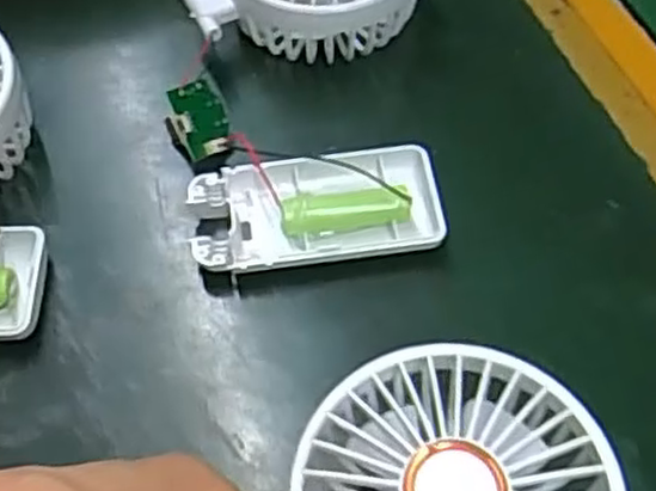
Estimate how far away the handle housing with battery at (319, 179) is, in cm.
32.8
